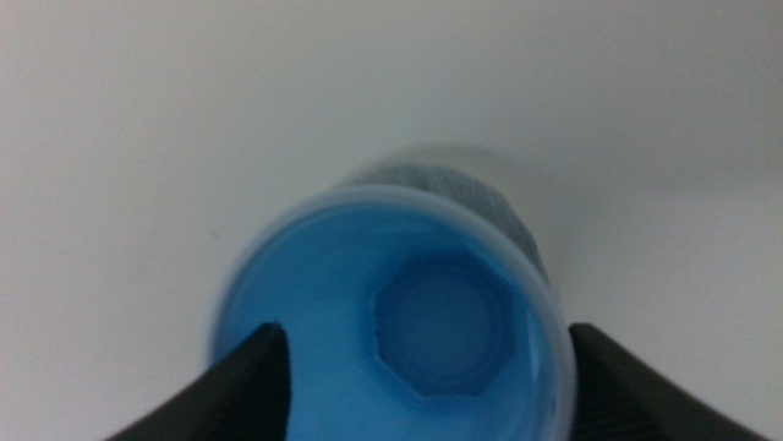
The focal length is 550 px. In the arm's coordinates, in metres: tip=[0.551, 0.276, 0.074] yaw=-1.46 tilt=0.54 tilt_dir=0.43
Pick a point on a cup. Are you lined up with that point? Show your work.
Cup: at (404, 325)
Spot straight below the gripper: (444, 353)
Gap right in the picture ~ -0.013 m
Gap up in the picture ~ 0.009 m
Picture right, in the arm's axes = (cos(yaw), sin(yaw)) = (cos(-1.46), sin(-1.46)) = (0.111, -0.994)
Picture up, in the arm's axes = (-sin(yaw), cos(yaw)) = (0.994, 0.111)
Move = gap right * picture right + gap up * picture up = -0.013 * (0.111, -0.994) + 0.009 * (0.994, 0.111) = (0.008, 0.014) m
Goal = tip + move = (0.551, 0.276) + (0.008, 0.014) = (0.559, 0.290) m
Length of the move = sqrt(0.008**2 + 0.014**2) = 0.016 m
Lined up (within 0.02 m)? 0.016 < 0.02, so yes
